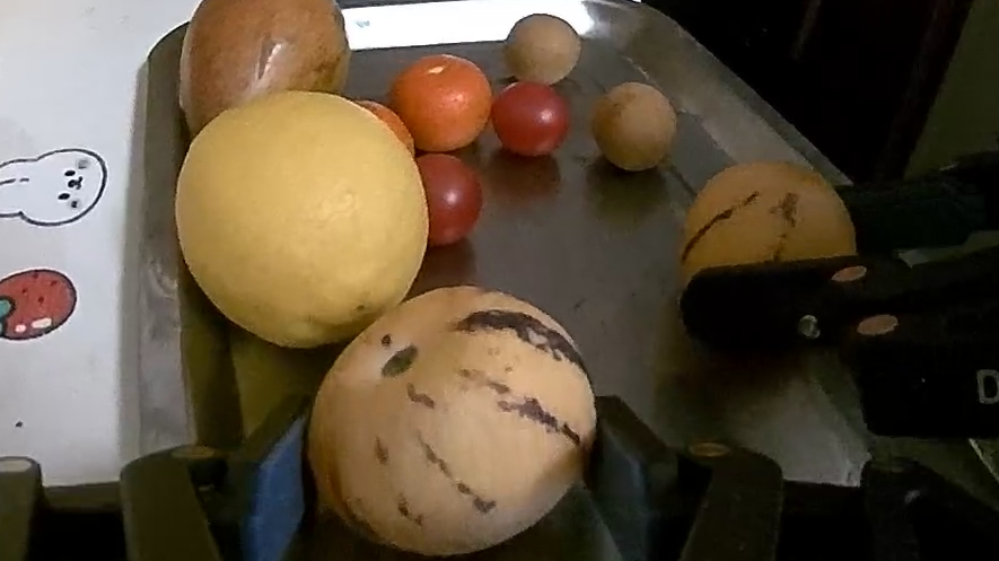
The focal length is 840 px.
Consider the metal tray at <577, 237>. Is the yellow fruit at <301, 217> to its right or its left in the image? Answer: left
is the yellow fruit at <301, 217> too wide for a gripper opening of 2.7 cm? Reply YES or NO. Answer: YES
